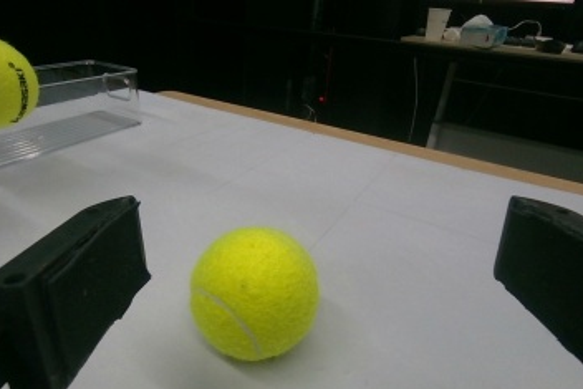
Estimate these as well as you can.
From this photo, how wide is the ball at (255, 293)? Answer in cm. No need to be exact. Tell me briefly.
The width of the ball at (255, 293) is 6 cm.
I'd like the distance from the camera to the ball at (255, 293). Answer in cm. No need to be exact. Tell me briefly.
The camera sees the ball at (255, 293) at a depth of 16 cm.
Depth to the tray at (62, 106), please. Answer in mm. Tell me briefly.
From the viewpoint of this photo, the tray at (62, 106) is 391 mm away.
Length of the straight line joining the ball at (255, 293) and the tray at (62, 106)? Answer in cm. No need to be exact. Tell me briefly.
The distance of the ball at (255, 293) from the tray at (62, 106) is about 36 cm.
